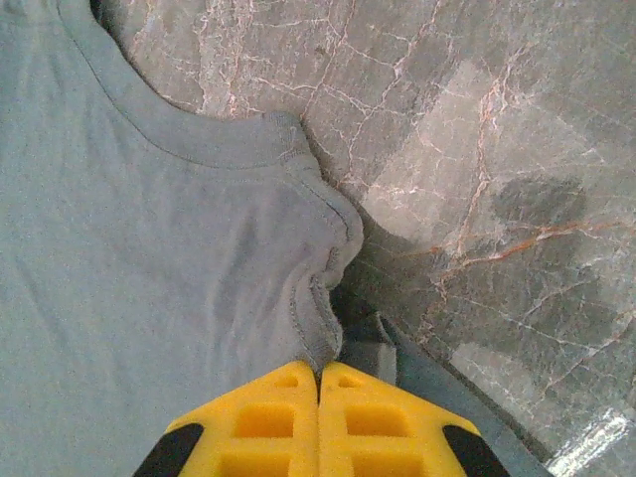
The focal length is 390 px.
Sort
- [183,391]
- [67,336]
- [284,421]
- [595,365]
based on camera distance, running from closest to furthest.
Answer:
[284,421] → [595,365] → [183,391] → [67,336]

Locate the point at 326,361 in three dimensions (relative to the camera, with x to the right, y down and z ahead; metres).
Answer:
(0.001, 0.031, 0.094)

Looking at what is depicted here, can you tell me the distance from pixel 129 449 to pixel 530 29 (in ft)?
1.050

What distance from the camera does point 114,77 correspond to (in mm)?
240

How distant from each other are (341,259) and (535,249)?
0.073m

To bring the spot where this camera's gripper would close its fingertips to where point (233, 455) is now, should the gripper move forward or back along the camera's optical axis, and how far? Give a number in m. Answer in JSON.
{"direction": "back", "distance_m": 0.035}

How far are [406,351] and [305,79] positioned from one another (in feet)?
0.426

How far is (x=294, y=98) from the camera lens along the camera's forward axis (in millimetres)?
184

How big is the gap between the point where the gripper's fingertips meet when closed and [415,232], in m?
0.086

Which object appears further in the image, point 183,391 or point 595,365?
point 183,391

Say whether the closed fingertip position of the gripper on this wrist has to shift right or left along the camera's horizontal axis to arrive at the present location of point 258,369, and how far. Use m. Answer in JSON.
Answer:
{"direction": "left", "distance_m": 0.033}

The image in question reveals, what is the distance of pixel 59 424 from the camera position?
0.963 feet

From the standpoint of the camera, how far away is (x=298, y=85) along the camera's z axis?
7.19 inches

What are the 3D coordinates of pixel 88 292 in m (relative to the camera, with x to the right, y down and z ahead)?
(-0.161, 0.040, 0.266)

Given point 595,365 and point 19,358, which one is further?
point 19,358

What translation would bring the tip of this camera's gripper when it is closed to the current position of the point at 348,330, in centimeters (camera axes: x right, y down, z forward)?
(1.1, 0.7, 8.1)

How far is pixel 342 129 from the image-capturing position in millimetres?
174

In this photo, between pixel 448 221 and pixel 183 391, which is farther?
pixel 183 391

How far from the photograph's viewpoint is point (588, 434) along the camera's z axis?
5.35 inches

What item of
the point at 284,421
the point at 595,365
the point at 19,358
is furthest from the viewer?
the point at 19,358

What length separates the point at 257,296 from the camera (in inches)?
7.81

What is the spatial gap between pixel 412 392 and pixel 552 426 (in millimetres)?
51

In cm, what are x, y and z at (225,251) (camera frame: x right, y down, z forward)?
(-5.1, 0.9, 20.6)

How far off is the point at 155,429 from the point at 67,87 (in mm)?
234

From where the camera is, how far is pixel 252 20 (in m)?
0.193

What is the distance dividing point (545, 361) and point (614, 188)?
0.065 m

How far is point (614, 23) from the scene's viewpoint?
0.415ft
